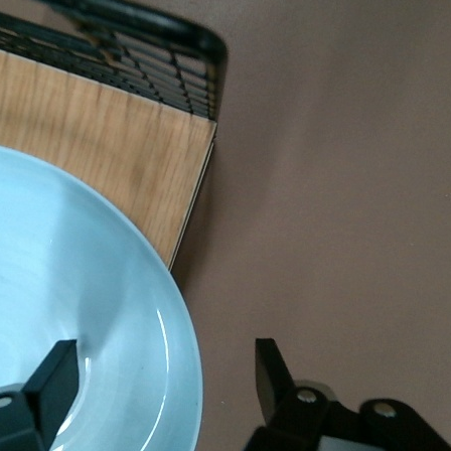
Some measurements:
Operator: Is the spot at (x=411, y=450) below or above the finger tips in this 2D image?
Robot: Below.
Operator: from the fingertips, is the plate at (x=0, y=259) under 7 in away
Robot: Yes.
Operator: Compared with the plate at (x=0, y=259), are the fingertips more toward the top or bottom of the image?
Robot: Bottom.
